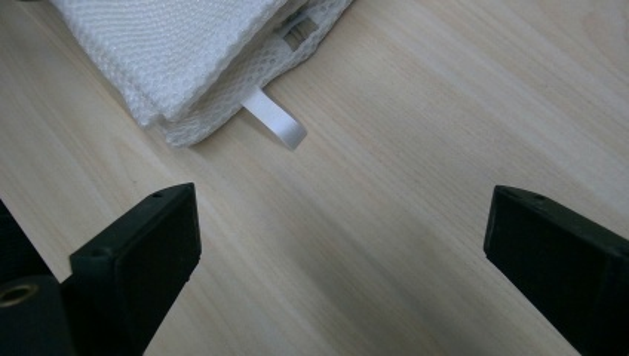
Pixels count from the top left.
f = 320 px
please estimate depth for the point at <258, 248>
[A] 2.3 cm
[B] 7.7 cm
[C] 4.2 cm
[D] 14.1 cm
[D]
Tell me how far into the scene the point at <445, 97> sits, measured from the camera.
[A] 3.1 cm
[B] 13.7 cm
[C] 6.5 cm
[B]
Does the point at <490, 202> sit beyond the 20 cm mark from the camera?
[A] No
[B] Yes
[A]
How far from the camera would you say the point at <503, 313> is?
[A] 27.8 cm
[B] 12.2 cm
[C] 18.4 cm
[D] 8.1 cm
[B]
For the log: distance between the point at <206, 104> and the point at <445, 97>?
[A] 10.2 cm
[B] 16.8 cm
[A]
For this image, determine the depth of the point at <206, 104>.
[A] 29.6 cm
[B] 13.9 cm
[C] 6.5 cm
[D] 3.1 cm
[B]
